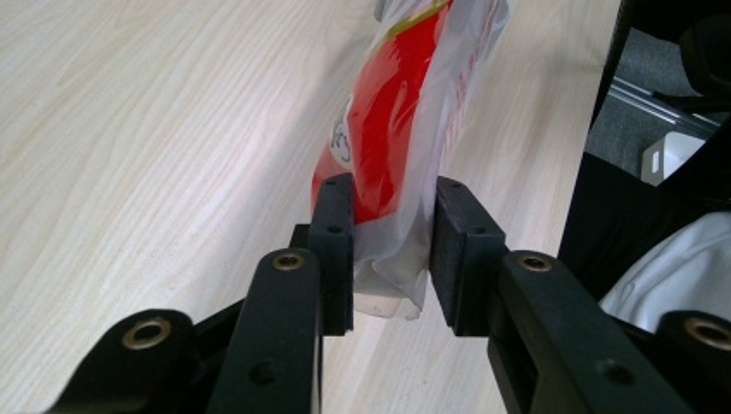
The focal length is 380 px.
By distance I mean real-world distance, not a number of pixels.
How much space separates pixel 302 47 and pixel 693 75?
354 mm

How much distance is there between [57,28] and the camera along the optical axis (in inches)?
12.83

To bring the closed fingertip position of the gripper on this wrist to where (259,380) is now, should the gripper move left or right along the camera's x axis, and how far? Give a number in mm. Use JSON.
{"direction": "left", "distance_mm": 24}

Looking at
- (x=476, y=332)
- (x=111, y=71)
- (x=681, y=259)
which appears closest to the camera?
(x=476, y=332)

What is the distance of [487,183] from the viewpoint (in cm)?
32.0

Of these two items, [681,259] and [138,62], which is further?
[681,259]

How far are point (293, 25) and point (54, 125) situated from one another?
21.8 cm

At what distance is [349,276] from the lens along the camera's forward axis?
0.281 ft

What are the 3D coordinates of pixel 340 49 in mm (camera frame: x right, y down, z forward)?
(-24, -150, 354)

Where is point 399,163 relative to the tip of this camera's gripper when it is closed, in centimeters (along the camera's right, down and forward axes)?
(-0.1, -1.3, -1.7)

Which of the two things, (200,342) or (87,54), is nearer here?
(200,342)

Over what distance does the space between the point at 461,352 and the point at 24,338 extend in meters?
0.289

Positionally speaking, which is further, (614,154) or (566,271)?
(614,154)

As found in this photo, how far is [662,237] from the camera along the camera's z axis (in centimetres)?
39.1

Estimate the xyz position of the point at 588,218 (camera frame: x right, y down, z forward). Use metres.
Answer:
(0.238, 0.012, 0.396)

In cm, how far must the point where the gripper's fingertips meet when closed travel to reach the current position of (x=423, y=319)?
18.3

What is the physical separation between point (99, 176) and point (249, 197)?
0.372 ft

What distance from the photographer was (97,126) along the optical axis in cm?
29.7

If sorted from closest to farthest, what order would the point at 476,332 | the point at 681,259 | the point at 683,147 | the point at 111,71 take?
the point at 476,332, the point at 111,71, the point at 681,259, the point at 683,147

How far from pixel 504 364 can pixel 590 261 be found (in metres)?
0.377

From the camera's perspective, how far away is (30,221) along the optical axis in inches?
10.41

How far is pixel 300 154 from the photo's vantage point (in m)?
0.309

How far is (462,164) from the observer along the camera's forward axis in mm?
324

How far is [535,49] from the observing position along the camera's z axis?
38.6 centimetres

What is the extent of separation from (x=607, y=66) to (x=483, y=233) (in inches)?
16.90

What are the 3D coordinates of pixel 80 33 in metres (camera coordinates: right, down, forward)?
(-0.251, -0.153, 0.327)

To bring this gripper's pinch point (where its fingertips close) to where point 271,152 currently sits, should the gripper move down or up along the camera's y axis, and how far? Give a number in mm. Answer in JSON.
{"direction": "up", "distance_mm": 47}
